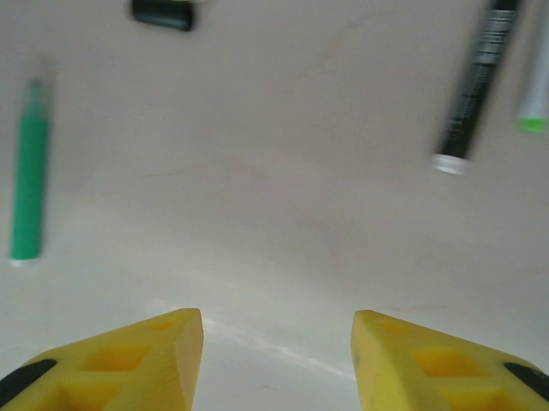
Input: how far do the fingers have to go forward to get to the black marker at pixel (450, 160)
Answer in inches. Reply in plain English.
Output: Moving straight along its axis, the tool tip reaches the level of the black marker at pixel (450, 160) after 3.8 in.
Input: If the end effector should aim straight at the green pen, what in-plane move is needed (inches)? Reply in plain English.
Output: The end effector points straight at the green pen after shifting 6.3 in to the left and 0.1 in up.
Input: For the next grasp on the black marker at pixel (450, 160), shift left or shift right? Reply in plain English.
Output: Aligning the TCP with the black marker at pixel (450, 160) requires a shift to the right.
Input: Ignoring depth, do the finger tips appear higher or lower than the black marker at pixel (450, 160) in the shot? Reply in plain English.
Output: In the shot, the finger tips appear lower than the black marker at pixel (450, 160).
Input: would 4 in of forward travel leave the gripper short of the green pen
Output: Yes.
